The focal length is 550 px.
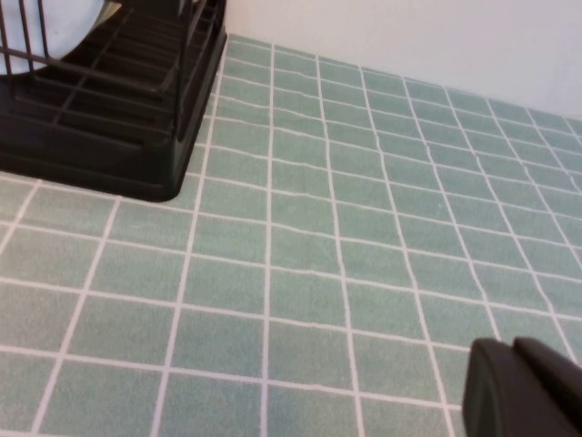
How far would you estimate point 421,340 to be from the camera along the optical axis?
11.32 inches

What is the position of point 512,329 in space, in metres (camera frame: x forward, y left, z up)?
(0.310, -0.128, -0.058)

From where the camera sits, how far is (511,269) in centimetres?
34.8

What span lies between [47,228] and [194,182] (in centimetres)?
8.8

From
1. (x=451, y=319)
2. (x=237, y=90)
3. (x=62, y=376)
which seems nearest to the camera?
(x=62, y=376)

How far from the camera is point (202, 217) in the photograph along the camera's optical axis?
31.2cm

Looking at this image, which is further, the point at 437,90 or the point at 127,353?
the point at 437,90

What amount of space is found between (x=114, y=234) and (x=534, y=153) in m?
0.359

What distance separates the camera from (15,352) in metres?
0.228

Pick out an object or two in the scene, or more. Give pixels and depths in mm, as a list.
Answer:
- rack (119, 118): 339 mm

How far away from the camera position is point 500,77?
0.519 meters

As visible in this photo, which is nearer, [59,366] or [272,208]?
[59,366]

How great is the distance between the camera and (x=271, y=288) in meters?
0.287

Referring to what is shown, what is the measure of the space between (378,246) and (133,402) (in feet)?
0.561

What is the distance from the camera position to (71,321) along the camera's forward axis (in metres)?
0.244

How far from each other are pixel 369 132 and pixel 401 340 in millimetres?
195

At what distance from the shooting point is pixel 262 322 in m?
0.269

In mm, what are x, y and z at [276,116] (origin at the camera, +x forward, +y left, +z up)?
(409, 5, 80)
